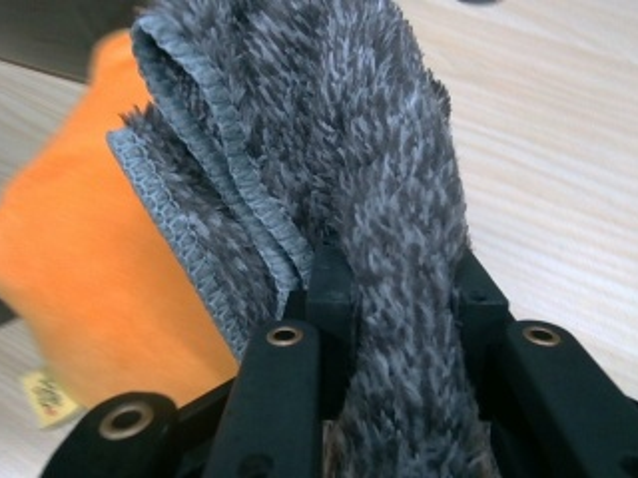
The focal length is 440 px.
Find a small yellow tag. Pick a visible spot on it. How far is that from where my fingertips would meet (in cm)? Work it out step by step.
Where the fingertips would meet: at (384, 264), depth ~ 11.2 cm
Small yellow tag: at (50, 395), depth ~ 12.7 cm
Ahead = object depth - fingertip depth = 12.7 - 11.2 = 1.5 cm
Right of the fingertips ~ -9.7 cm
Down from the fingertips ~ 4.0 cm
Straight-line distance = sqrt(ahead**2 + right**2 + down**2) = sqrt(1.5**2 + (-9.7)**2 + 4.0**2) = 10.6 cm
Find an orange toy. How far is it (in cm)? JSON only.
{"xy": [78, 269], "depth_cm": 11.9}
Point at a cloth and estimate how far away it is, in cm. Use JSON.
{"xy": [397, 200], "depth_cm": 8.0}
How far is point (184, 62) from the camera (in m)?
0.088
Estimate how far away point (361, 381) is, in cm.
7.2
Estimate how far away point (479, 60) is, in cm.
29.1
